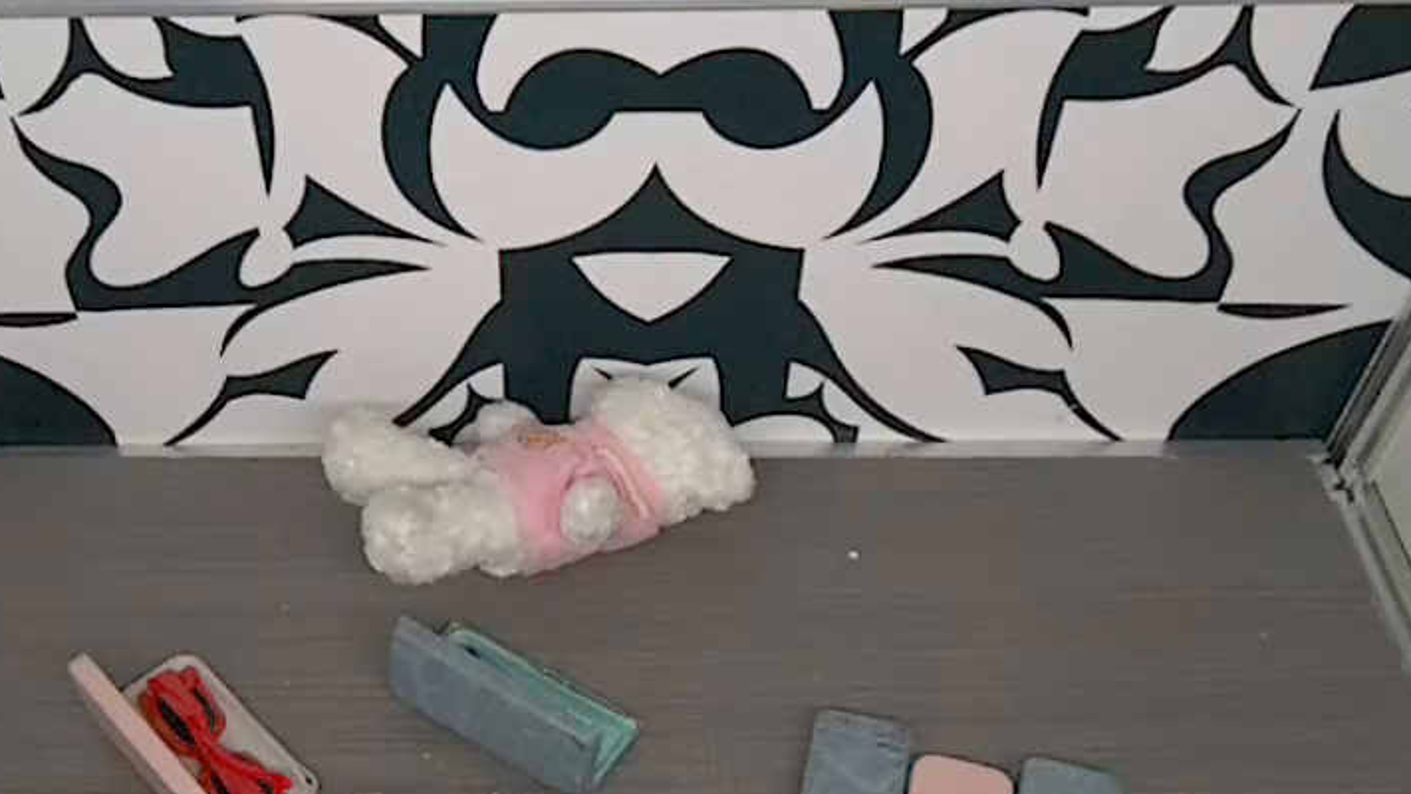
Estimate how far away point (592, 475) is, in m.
1.089
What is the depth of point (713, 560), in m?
1.143
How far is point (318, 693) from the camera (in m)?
1.063
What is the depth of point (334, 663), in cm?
107.2
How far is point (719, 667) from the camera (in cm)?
110.1
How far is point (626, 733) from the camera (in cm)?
104.4
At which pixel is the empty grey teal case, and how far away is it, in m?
(479, 685), 0.991 m
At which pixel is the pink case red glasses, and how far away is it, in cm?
(235, 785), 100.7 cm
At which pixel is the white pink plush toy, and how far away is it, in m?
(516, 487), 1.079 m
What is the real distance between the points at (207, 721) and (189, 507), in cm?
27.2
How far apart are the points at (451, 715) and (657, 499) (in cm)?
23.1
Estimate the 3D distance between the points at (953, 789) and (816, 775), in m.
0.091
